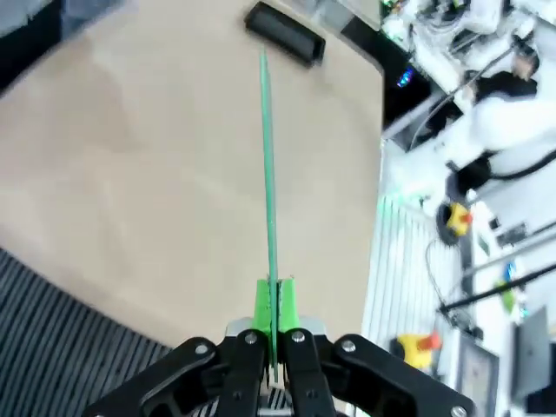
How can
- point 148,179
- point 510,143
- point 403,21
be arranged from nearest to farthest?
point 148,179, point 510,143, point 403,21

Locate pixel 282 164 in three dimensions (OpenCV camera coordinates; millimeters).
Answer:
(8, -73, 471)

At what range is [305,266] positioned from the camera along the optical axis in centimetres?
41.6

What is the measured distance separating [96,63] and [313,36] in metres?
0.501

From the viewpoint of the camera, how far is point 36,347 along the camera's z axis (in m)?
0.200

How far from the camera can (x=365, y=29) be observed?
157.9 centimetres

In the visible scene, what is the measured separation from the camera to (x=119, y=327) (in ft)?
0.823

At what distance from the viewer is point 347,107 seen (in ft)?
2.089

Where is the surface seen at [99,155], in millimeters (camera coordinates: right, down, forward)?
(-209, -67, 325)

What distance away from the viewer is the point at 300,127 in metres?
0.528

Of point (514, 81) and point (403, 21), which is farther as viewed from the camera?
point (514, 81)

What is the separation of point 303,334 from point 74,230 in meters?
0.280

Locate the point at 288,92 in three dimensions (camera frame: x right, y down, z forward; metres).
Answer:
(0.021, -0.223, 0.554)

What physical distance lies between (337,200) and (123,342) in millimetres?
375

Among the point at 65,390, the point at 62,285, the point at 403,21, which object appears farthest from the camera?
the point at 403,21

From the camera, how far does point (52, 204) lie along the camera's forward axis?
276 mm

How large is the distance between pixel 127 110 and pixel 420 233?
0.802 metres

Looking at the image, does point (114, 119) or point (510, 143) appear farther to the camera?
point (510, 143)

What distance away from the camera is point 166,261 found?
0.322 m

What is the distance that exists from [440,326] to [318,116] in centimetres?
62.6

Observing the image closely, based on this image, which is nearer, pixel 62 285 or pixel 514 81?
pixel 62 285

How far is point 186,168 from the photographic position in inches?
15.01

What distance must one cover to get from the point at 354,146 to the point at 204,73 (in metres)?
0.310
